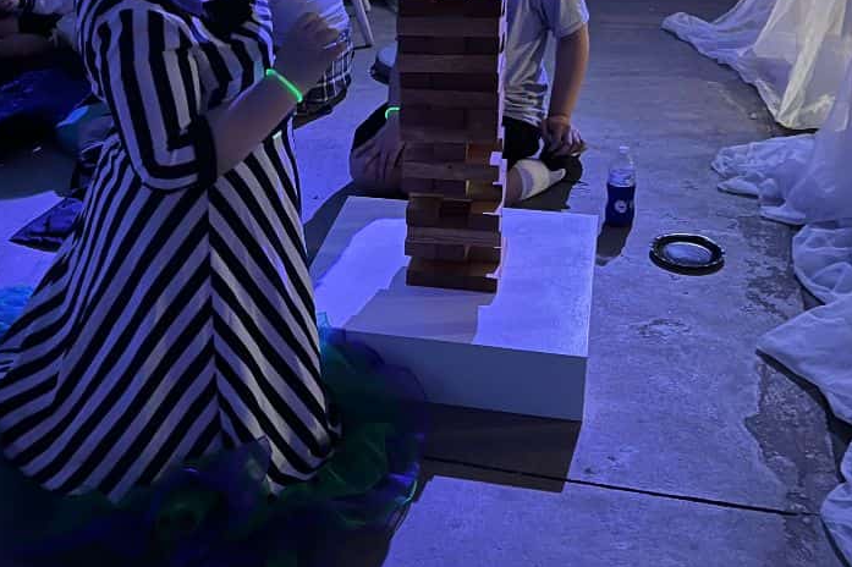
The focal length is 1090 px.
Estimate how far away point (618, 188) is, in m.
2.811
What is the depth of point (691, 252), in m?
2.684
